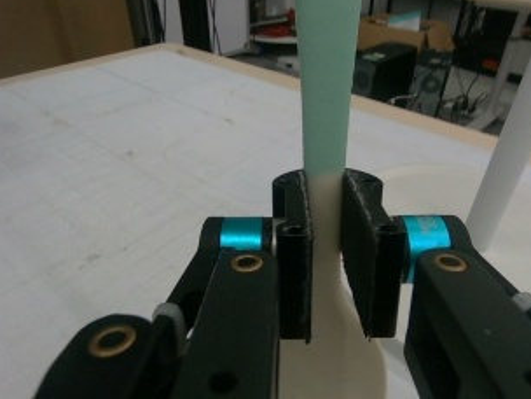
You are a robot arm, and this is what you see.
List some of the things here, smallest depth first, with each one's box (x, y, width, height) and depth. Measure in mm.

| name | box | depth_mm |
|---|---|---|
| black computer tower | [353, 42, 64, 60] | 1634 |
| cardboard box | [358, 14, 96, 38] | 2417 |

